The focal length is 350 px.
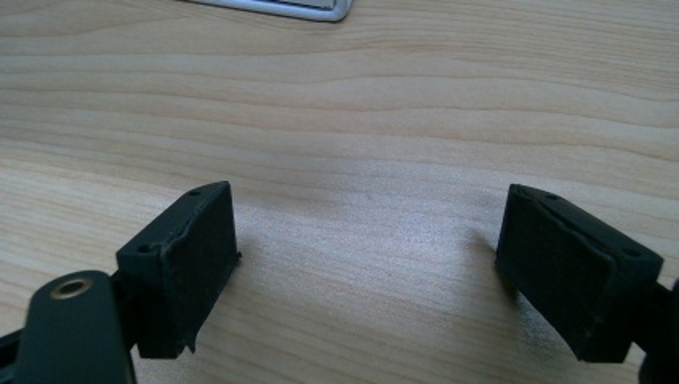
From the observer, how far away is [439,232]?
0.105 m

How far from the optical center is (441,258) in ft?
0.333

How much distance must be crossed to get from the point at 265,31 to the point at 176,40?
36mm

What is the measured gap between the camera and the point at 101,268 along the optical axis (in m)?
0.100

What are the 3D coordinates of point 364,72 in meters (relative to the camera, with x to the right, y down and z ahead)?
(0.010, -0.047, 0.135)

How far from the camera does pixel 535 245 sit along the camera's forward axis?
0.078 m

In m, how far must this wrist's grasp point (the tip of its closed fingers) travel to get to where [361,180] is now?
0.013

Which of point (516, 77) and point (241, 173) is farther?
point (516, 77)

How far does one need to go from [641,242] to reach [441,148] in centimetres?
6.6

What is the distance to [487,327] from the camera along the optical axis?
0.305 feet

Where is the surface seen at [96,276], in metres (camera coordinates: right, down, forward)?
(-0.041, 0.014, 0.059)

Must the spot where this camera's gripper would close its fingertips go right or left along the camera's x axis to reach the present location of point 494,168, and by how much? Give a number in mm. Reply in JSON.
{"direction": "right", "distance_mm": 43}

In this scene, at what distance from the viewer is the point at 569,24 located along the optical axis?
0.150 m

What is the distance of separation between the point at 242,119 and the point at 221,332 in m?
0.071

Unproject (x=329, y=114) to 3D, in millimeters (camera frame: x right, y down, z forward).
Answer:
(-3, -28, 126)

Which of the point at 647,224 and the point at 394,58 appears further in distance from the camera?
the point at 394,58

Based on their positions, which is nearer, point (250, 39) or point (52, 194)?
point (52, 194)

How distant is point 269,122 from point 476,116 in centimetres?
7.5

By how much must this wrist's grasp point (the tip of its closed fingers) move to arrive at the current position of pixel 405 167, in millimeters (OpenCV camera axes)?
(14, -17, 4)

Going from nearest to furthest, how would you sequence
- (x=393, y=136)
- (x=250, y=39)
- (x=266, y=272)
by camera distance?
(x=266, y=272) < (x=393, y=136) < (x=250, y=39)

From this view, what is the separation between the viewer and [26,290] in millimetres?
97

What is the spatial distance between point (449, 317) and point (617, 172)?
0.079m

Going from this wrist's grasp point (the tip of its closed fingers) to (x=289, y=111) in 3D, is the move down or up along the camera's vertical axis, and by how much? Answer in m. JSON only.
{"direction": "up", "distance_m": 0.038}

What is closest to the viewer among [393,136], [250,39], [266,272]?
[266,272]

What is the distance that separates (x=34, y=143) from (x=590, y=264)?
0.540ft

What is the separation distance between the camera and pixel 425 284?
0.098m

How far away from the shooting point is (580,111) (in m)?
0.127
